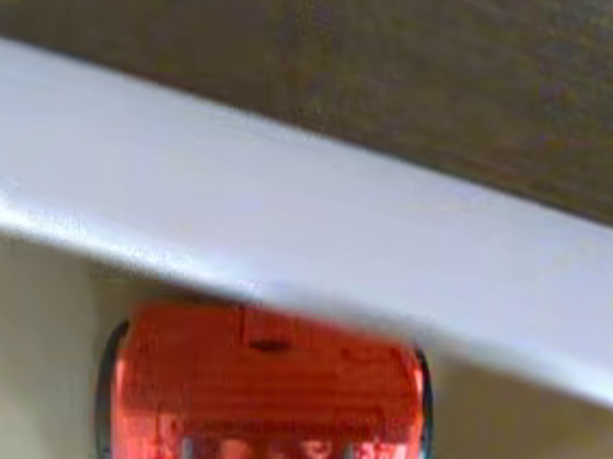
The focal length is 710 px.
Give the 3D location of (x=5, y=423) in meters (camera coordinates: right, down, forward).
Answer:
(-0.072, 0.046, 0.161)

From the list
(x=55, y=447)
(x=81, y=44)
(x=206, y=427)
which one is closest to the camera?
(x=206, y=427)

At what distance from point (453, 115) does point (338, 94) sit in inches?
0.97

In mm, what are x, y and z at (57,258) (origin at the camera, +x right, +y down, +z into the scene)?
(-55, 6, 151)

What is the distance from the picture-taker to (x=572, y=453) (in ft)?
0.57

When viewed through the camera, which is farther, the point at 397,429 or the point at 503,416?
the point at 503,416

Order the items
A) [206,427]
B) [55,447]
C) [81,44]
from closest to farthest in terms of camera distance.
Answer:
1. [206,427]
2. [81,44]
3. [55,447]

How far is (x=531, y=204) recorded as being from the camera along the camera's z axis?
0.513 ft

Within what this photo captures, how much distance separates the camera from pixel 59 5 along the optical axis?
0.459 ft

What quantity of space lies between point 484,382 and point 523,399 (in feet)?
0.04

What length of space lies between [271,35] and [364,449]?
8.5 centimetres

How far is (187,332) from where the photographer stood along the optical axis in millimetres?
110

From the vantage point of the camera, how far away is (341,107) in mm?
149

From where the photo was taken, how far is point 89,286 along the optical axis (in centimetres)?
15.3

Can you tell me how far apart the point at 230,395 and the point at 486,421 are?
0.292ft

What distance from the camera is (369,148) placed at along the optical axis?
0.498ft

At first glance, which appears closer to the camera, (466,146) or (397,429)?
(397,429)

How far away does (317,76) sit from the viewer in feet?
0.48

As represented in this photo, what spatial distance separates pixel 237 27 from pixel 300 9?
0.01 meters

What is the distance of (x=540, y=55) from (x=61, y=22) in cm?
9.8

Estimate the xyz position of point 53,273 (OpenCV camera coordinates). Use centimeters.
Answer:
(-5.6, 1.0, 15.2)

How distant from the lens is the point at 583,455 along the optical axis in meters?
0.17
